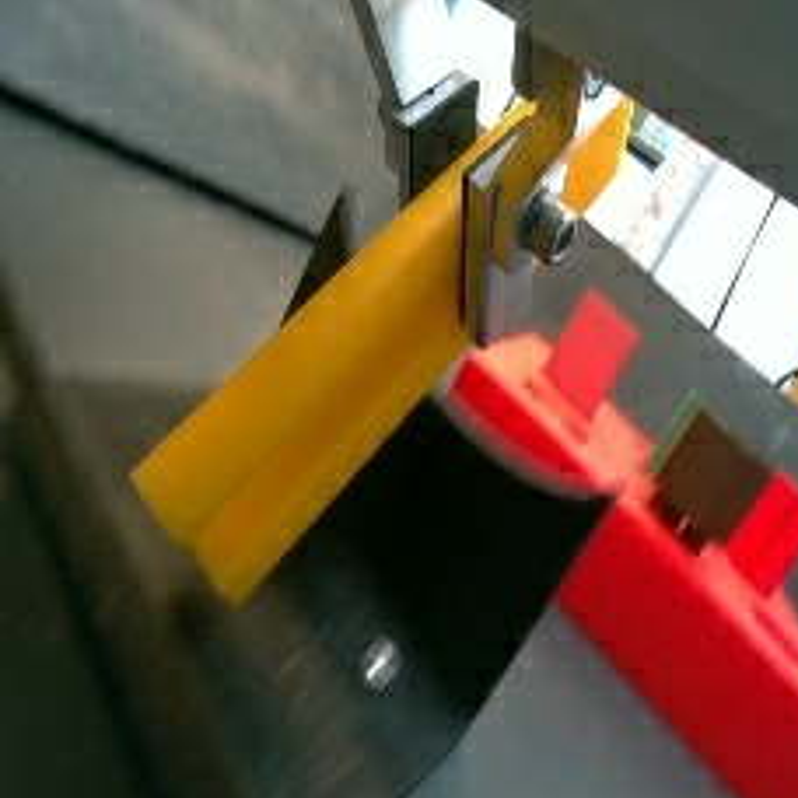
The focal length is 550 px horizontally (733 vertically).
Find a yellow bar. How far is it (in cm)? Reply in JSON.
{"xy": [239, 481], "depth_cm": 10.9}
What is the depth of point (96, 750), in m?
0.099
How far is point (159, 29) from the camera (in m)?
0.325
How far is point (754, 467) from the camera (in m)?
0.260
